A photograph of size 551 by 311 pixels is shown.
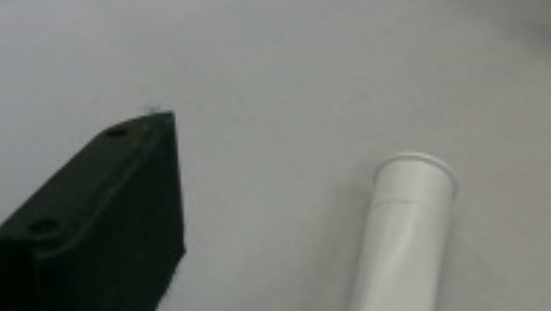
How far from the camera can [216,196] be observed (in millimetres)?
189

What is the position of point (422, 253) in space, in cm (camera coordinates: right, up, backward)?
(4.0, -2.6, -16.3)

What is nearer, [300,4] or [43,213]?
[43,213]

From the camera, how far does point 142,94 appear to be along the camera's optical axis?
0.686 feet

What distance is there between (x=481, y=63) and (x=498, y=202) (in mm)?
76

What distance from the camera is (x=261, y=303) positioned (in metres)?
0.170

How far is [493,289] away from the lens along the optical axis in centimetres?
18.7

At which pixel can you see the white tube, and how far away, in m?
(391, 303), 0.152 m

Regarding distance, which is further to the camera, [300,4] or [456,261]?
[300,4]

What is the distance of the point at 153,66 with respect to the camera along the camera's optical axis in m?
0.218

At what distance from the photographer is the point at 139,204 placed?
0.084 meters

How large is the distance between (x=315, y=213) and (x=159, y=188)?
10.7 centimetres

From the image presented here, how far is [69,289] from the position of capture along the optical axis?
6.8cm

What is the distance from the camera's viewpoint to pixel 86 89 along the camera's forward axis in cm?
20.5

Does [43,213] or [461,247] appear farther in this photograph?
[461,247]

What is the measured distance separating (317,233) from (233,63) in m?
0.075

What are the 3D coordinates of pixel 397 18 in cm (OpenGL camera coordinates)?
(5.5, 6.2, -26.8)

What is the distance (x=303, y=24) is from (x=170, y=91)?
2.71 inches
